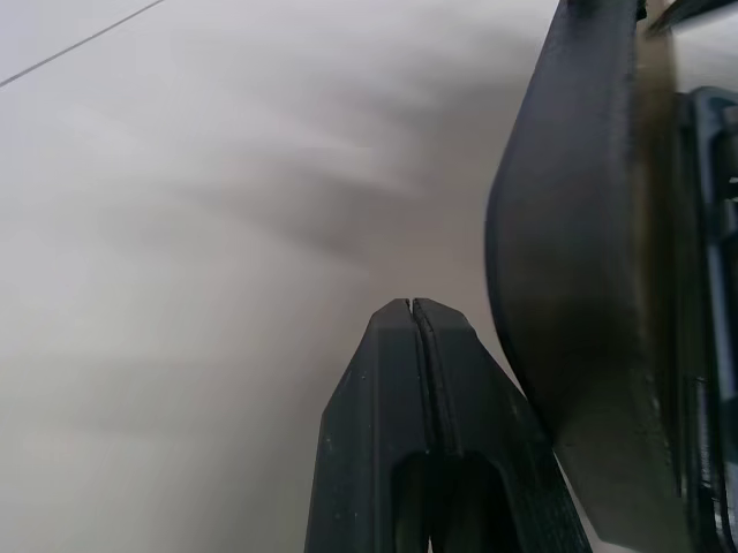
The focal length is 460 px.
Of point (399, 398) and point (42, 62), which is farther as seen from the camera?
point (42, 62)

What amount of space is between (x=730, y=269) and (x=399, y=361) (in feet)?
0.336

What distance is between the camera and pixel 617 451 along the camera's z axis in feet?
0.211

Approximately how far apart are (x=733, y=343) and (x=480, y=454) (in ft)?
0.282

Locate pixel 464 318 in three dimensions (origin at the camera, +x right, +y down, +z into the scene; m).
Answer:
(0.016, 0.007, 0.078)

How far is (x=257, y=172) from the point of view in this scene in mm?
155

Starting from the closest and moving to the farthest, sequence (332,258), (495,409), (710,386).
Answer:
(495,409) < (710,386) < (332,258)

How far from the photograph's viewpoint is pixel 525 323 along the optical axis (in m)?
0.069

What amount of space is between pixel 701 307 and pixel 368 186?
10.2 centimetres

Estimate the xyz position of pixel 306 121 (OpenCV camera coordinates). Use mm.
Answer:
(-23, -59, 171)

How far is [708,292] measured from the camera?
0.112m

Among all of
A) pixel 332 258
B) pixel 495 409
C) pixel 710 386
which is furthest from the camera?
pixel 332 258

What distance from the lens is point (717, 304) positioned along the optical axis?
0.359 ft

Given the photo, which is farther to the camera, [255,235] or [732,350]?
[255,235]

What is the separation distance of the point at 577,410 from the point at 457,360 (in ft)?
0.060

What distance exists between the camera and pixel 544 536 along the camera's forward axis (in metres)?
0.053

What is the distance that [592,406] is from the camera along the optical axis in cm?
6.3

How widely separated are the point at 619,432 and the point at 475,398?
0.021 metres

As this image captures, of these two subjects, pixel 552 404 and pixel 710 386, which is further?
pixel 710 386

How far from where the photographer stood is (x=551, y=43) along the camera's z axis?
9.1cm

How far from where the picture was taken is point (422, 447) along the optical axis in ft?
0.190

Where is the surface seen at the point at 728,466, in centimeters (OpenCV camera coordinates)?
(6.9, 3.6, 8.6)
